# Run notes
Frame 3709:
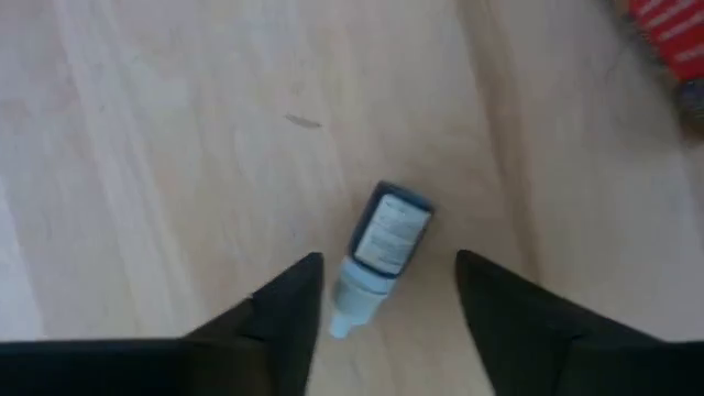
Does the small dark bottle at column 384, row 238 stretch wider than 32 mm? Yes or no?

No

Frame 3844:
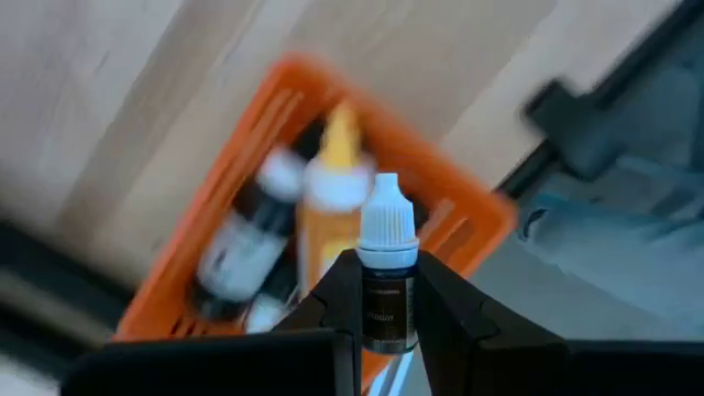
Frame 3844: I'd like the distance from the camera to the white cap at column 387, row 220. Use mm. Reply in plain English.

Somewhere near 92 mm.

